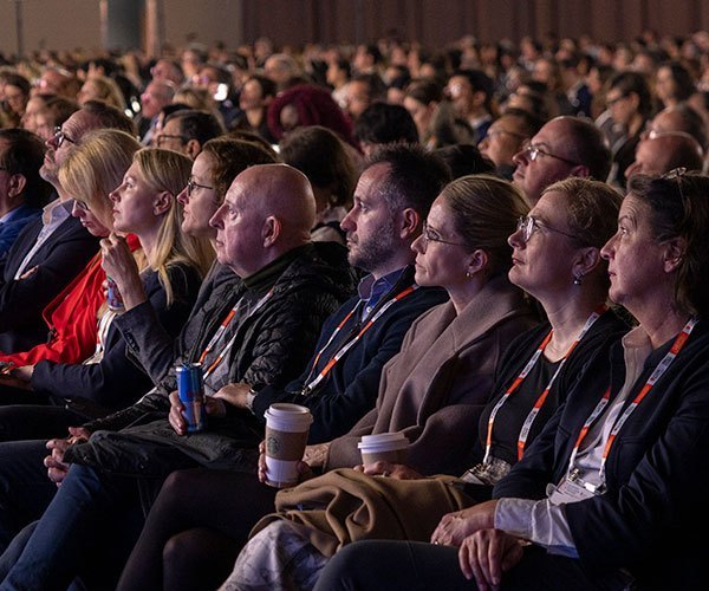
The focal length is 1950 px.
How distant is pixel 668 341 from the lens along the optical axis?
3.47m

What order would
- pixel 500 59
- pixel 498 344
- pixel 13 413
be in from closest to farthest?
1. pixel 498 344
2. pixel 13 413
3. pixel 500 59

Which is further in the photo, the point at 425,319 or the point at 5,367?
the point at 5,367

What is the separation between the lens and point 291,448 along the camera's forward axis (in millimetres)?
3936

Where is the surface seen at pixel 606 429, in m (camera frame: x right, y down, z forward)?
(0.45, 0.24, 3.51)

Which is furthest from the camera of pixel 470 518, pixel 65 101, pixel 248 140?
pixel 65 101

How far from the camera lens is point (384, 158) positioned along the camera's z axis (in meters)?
4.87

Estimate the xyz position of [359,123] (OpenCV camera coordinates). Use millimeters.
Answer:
(24, -786, 8940)

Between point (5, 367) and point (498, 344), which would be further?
point (5, 367)

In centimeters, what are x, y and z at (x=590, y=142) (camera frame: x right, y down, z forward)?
(77, -50, 635)

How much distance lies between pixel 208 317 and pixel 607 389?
1.79 metres

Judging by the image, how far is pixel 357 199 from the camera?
4.83 meters

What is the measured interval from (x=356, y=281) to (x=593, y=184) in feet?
3.97

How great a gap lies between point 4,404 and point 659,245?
9.72 feet

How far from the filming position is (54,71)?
13.2 meters

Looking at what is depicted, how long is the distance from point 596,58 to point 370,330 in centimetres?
2290

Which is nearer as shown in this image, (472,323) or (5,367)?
(472,323)

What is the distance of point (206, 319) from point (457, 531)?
1.83m

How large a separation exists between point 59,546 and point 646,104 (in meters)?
9.46

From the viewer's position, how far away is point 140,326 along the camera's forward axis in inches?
203

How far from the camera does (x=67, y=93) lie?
1293 centimetres

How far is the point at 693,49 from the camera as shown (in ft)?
87.7

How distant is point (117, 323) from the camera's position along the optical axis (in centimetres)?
518
